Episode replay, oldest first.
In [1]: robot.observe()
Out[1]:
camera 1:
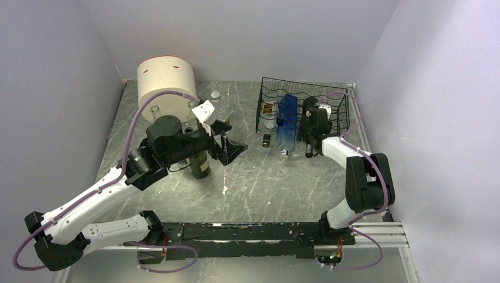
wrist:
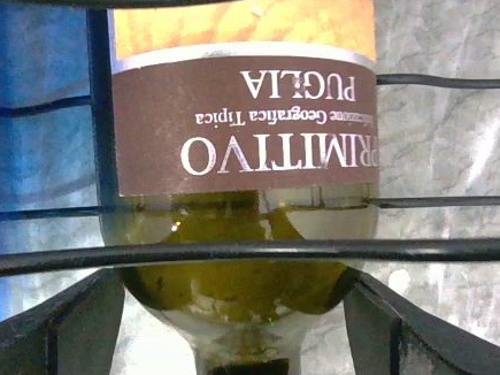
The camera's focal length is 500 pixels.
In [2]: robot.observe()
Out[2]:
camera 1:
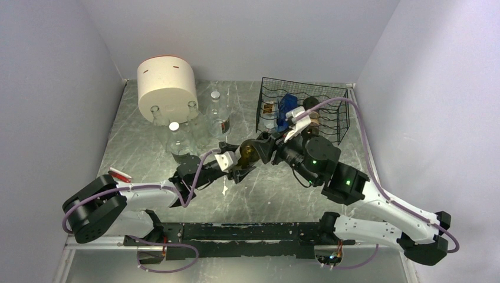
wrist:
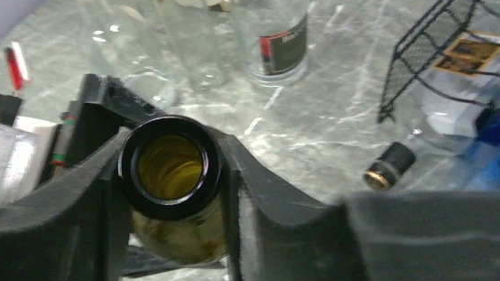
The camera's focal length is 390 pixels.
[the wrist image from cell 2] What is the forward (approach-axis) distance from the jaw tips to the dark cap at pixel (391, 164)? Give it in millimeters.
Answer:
115
